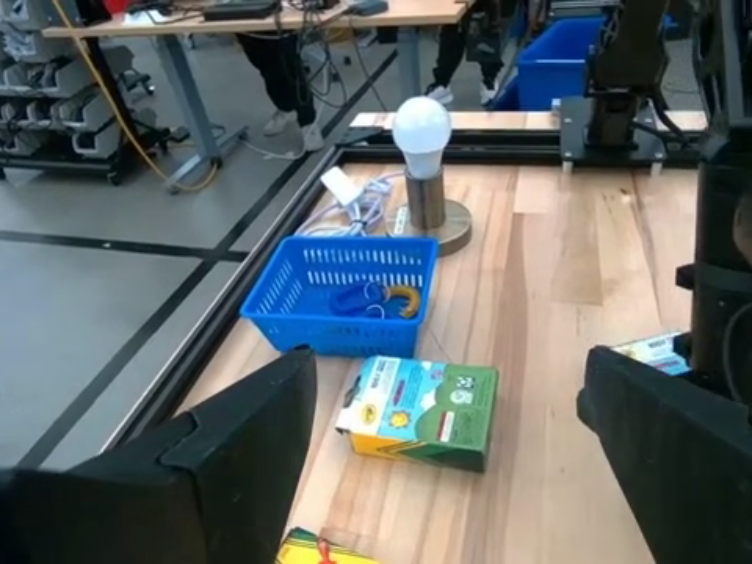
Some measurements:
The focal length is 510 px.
Q1. Determine the length of the box located at 417,406. Give it in cm. Leave out the unit.
A1. 10.7

Q2. Report the point-to-point distance between the blue bin located at 317,265 and the box located at 417,406. Give it in cm. Leave out the unit.
A2. 20.2

Q3. What is the distance between the camera and the box located at 417,406? Give it in cm. Leave out the unit.
A3. 36.3

Q4. How wide is the box located at 417,406, so I know how far to open the claw? Give it in cm. Leave out the unit.
A4. 7.5

Q5. Guess how far the blue bin located at 317,265 is from the lens. Give it in cm. Leave out the unit.
A5. 50.5

